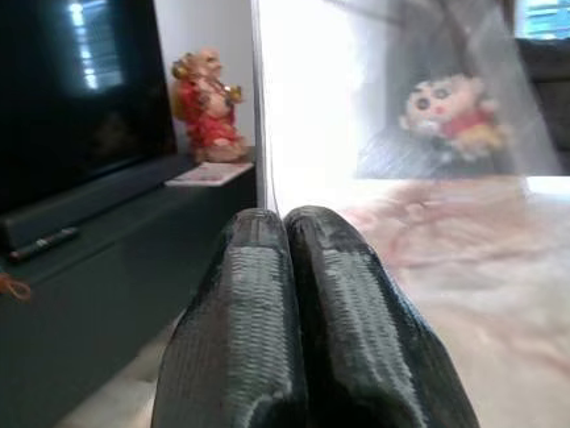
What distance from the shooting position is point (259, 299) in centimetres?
6.4

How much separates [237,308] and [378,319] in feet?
0.054

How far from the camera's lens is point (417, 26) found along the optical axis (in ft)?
0.595

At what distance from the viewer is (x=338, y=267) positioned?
0.232 ft

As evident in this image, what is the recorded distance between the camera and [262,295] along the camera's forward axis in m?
0.064

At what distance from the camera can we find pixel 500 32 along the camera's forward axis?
196 millimetres

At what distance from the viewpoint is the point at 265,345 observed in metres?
0.058

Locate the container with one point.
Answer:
(386, 70)

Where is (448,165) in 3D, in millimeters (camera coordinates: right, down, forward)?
(49, -15, 164)

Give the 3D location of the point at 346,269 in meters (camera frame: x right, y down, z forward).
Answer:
(0.008, 0.007, 0.070)

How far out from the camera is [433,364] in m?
0.061

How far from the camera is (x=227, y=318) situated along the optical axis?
6.1 cm

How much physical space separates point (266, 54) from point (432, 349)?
8.4 centimetres
